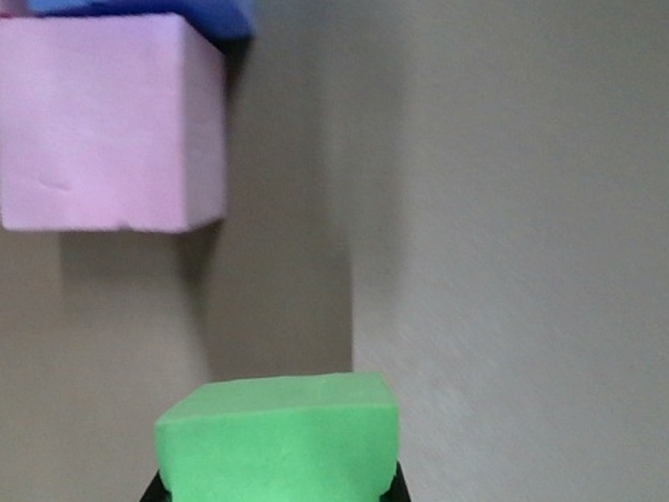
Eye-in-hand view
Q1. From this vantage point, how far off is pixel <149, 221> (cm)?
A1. 17.4 centimeters.

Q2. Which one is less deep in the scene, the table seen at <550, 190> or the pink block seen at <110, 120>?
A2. The pink block.

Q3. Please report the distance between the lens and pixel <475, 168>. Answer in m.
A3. 0.229 meters.

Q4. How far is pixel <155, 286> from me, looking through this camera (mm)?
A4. 238 millimeters.

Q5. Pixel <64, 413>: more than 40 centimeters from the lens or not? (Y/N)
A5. N.

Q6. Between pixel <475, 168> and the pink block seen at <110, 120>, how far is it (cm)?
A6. 13.8 centimeters.

